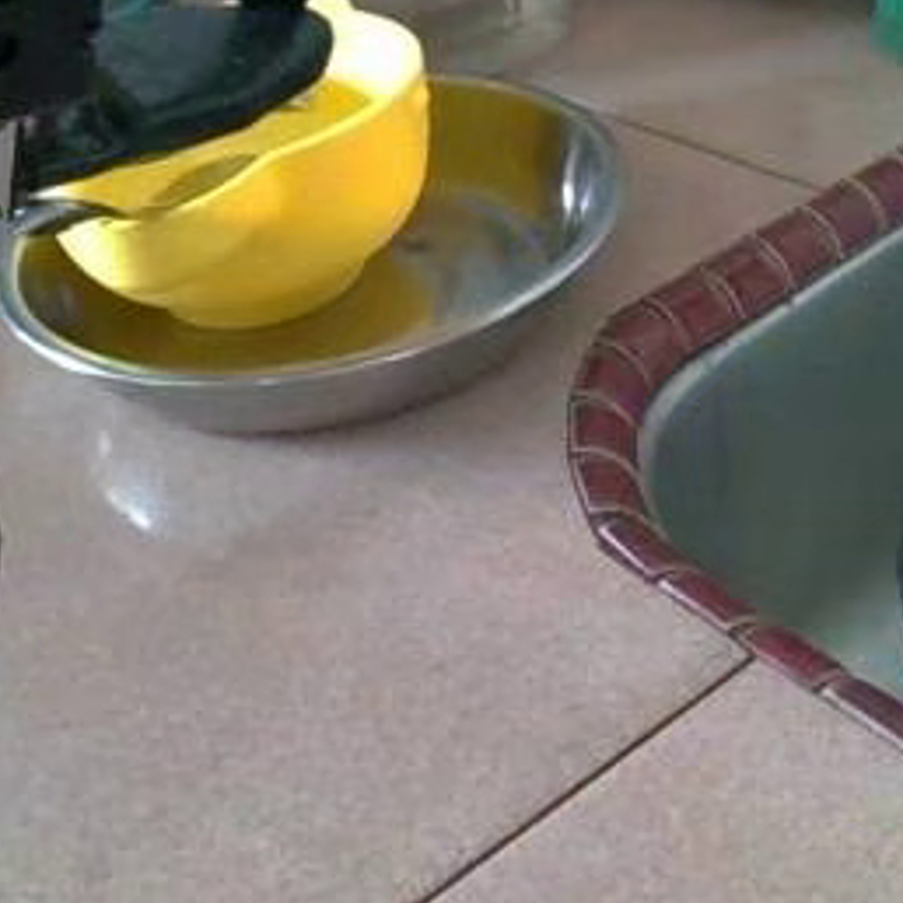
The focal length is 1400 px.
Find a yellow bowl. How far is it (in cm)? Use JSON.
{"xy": [246, 229], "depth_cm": 32.5}
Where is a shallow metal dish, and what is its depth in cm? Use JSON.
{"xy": [519, 204], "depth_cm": 37.9}
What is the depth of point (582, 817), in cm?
22.9
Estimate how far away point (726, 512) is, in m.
0.36
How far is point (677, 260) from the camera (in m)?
0.36
